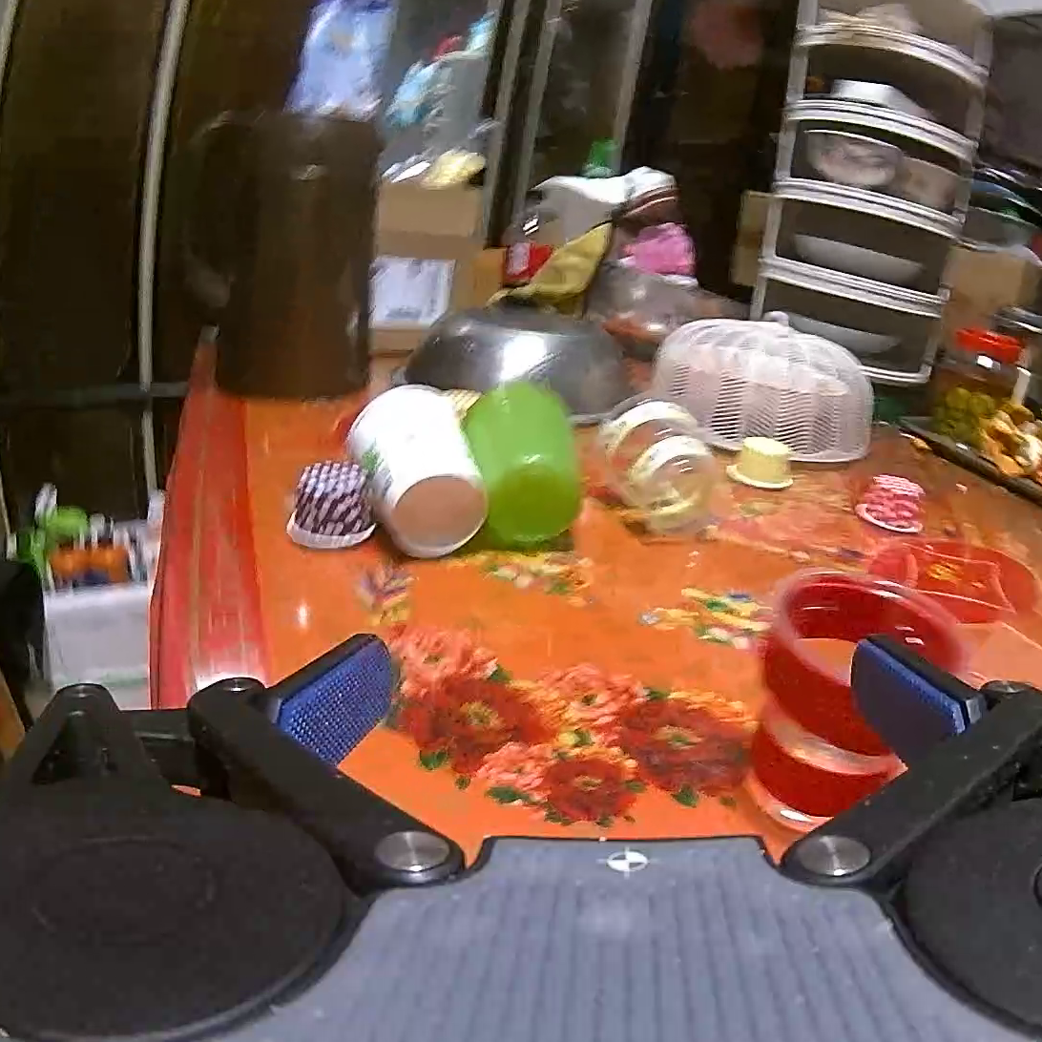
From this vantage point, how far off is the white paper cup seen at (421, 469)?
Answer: 340 millimeters
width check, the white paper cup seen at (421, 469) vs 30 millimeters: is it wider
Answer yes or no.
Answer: yes
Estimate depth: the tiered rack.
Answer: 699 millimeters
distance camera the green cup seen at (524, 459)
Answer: 371 millimeters
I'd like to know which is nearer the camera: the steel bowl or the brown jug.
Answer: the brown jug
